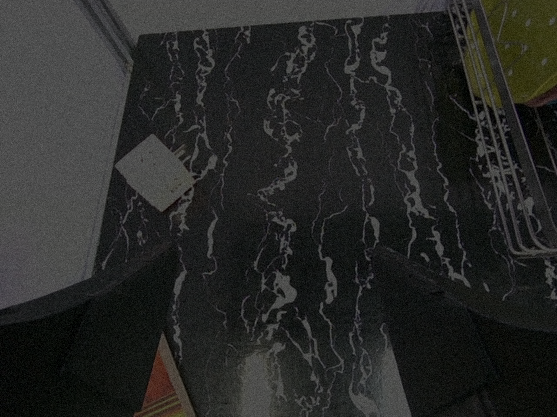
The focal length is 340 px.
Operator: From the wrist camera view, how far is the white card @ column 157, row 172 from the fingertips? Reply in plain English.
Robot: Distance is 28.9 centimetres.
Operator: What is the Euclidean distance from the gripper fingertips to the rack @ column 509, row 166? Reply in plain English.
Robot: Something like 35.4 centimetres.
